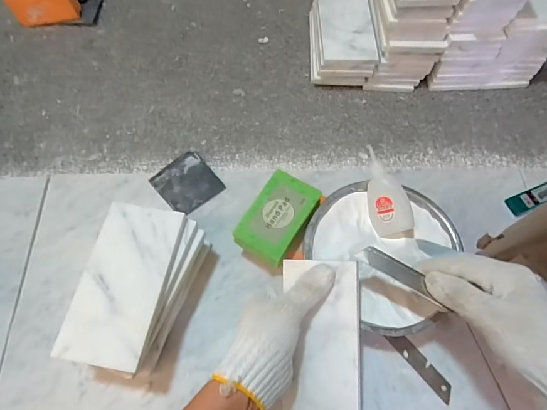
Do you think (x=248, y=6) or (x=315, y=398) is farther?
(x=248, y=6)

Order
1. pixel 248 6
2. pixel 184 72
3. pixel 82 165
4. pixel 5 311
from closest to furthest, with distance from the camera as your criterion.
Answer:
1. pixel 5 311
2. pixel 82 165
3. pixel 184 72
4. pixel 248 6

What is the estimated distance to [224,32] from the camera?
2.070 feet

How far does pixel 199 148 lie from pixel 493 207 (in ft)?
1.279

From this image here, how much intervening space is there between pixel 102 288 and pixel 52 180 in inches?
8.74

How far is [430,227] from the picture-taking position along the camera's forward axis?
41.8 cm

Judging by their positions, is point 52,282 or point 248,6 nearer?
point 52,282

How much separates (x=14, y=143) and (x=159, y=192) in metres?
0.229

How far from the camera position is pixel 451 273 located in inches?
12.68

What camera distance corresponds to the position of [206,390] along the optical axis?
306 millimetres

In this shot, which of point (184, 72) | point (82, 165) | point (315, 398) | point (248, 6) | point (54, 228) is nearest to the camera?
point (315, 398)

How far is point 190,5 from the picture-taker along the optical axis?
25.94 inches

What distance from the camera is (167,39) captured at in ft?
2.048

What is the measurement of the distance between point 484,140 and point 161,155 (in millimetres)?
453

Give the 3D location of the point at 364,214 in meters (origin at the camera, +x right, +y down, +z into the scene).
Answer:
(0.104, 0.010, 0.432)

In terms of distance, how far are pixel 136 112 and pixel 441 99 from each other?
45.1cm

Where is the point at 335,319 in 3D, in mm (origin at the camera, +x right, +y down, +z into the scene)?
(58, 107, 354)

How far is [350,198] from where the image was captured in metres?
0.432

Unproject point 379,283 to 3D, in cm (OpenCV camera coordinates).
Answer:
(11.1, 8.3, 39.6)

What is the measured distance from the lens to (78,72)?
59.4 cm

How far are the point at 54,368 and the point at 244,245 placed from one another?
23.0 centimetres

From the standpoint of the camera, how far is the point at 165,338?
0.396m

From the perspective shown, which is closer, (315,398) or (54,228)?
(315,398)
